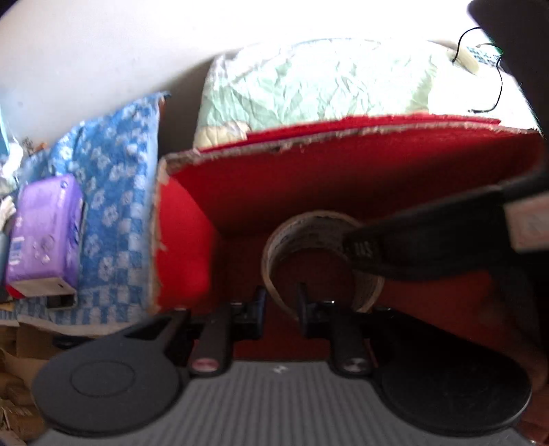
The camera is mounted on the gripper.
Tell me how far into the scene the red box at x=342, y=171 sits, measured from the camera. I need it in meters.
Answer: 0.153
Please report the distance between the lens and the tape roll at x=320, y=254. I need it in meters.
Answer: 0.221
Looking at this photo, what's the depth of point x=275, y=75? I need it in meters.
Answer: 0.338
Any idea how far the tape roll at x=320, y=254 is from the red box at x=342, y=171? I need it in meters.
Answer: 0.090
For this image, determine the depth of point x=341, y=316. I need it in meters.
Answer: 0.089
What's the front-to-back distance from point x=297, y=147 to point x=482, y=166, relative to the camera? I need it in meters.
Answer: 0.032
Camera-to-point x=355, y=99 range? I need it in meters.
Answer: 0.305
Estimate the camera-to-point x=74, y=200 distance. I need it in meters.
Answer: 0.252
